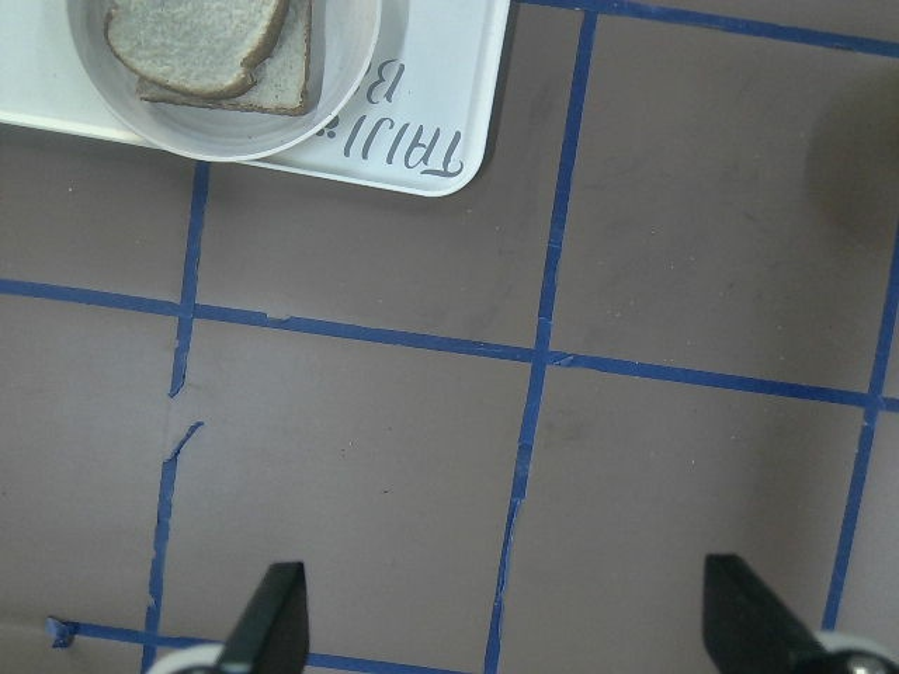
Question: In 3D, how far are the fingertips from the plate at [344, 24]? Reply in plain English.
Answer: Straight-line range from the fingertips to the plate at [344, 24]: 0.379 meters.

Question: What is the current distance between the fingertips and the bread at [194, 48]? Reply in plain English.
Answer: The bread at [194, 48] is located 0.370 meters from the end effector's fingertips.

